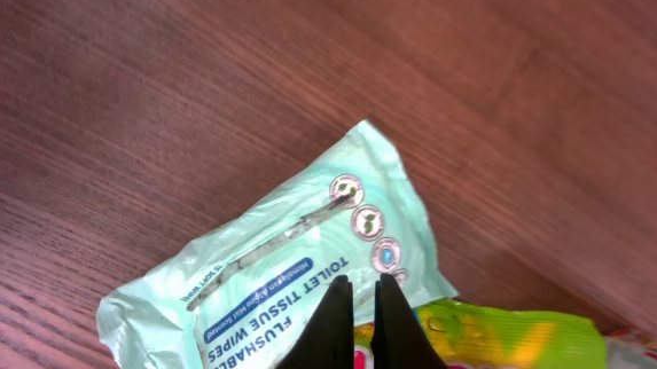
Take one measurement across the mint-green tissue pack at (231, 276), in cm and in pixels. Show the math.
Actual size ≈ 14.4 cm
Opposite edges: (98, 329), (420, 203)
Apparent size = sqrt((420 - 98)^2 + (329 - 203)^2) = 346 px
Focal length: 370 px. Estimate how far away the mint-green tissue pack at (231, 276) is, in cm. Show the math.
Depth = focal length * actual size / apparent size = 370 * 14.4 / 346 = 15.4 cm
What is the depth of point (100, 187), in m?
0.15
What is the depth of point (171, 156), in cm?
16.0
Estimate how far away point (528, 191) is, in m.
0.20
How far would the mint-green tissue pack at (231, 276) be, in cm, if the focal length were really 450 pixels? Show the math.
Depth = focal length * actual size / apparent size = 450 * 14.4 / 346 = 18.7 cm
